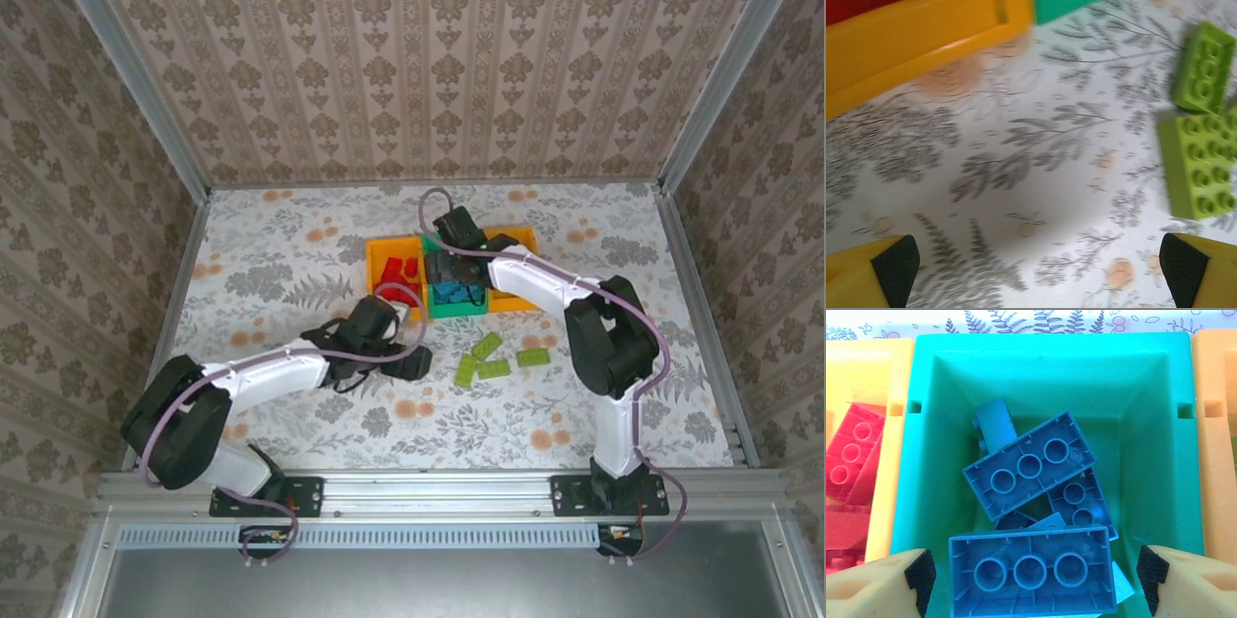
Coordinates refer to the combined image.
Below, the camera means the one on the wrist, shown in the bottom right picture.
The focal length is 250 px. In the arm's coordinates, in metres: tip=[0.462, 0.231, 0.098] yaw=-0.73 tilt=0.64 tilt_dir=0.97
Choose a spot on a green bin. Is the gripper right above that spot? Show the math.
Green bin: at (1044, 342)
Where the gripper would land: (1039, 552)
Gap right in the image ≈ 0.005 m
Gap up in the image ≈ 0.089 m
Image right, in the arm's axes = (cos(yaw), sin(yaw)) = (cos(-0.73), sin(-0.73)) = (0.745, -0.667)
Image up, in the arm's axes = (-sin(yaw), cos(yaw)) = (0.667, 0.745)
Move = gap right × image right + gap up × image up = 0.005 × (0.745, -0.667) + 0.089 × (0.667, 0.745) = (0.063, 0.063) m
Goal = tip + move = (0.462, 0.231) + (0.063, 0.063) = (0.525, 0.294) m
Distance to move = √(0.063² + 0.063²) = 0.089 m
Lined up (within 0.02 m)? 0.089 ≥ 0.02, so no
